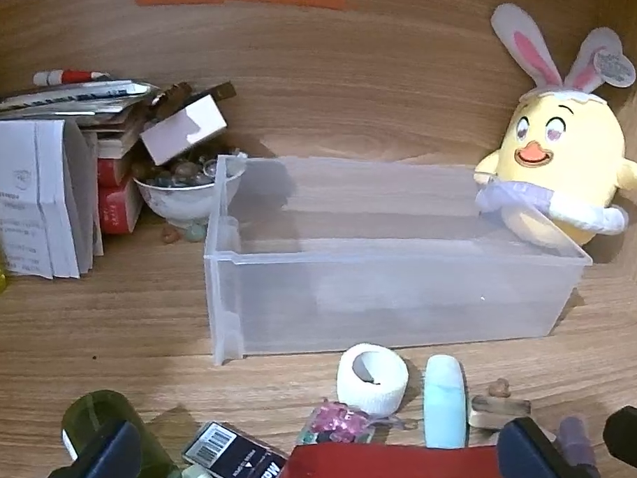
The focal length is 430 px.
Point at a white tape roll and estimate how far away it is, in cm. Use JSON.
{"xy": [373, 379], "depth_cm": 24.0}
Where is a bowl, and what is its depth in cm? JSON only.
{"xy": [188, 191], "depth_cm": 34.1}
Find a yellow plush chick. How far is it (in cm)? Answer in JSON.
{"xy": [558, 177], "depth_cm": 35.6}
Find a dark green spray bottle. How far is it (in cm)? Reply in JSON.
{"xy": [155, 467], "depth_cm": 16.0}
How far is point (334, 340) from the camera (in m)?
0.268
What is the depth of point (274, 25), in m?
0.361
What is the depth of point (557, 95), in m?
0.356
